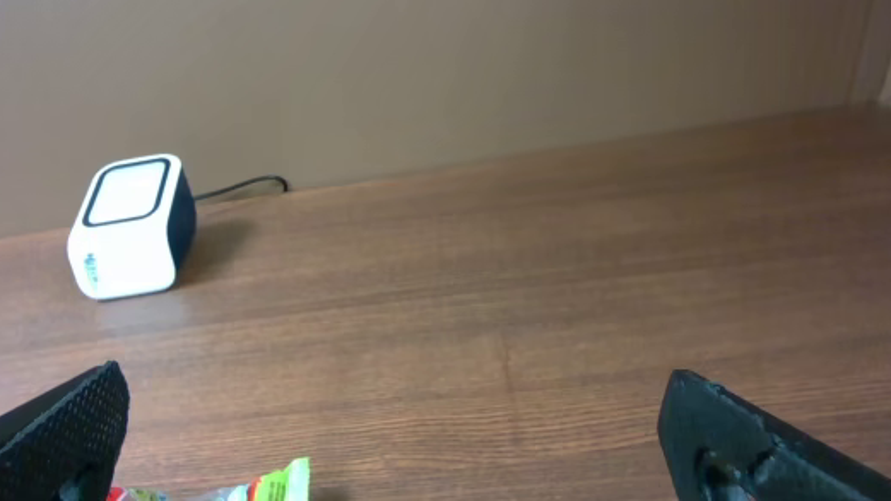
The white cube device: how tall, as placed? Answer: 8 cm
